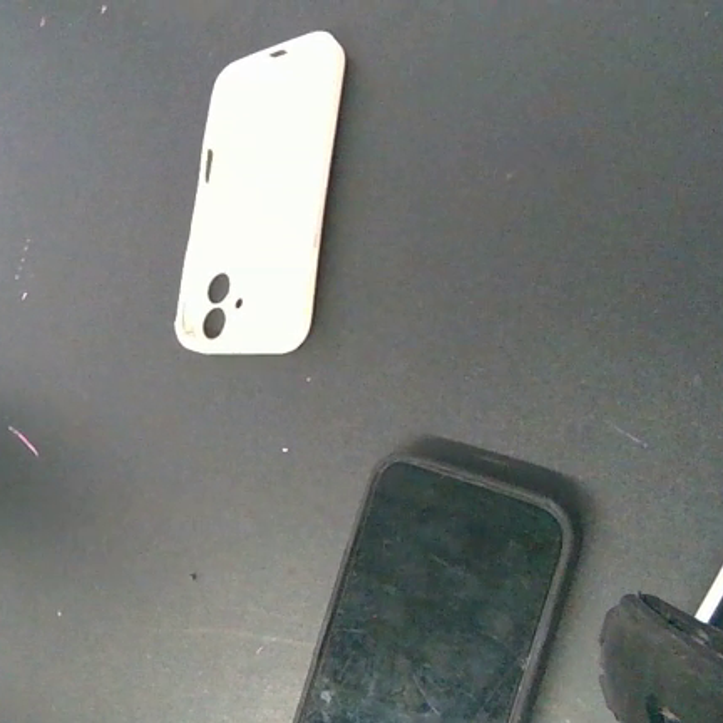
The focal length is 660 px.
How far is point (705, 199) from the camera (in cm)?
20.2
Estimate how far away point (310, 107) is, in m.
0.301
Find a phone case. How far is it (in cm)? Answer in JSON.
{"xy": [551, 502], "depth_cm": 20.5}
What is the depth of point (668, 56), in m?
0.215
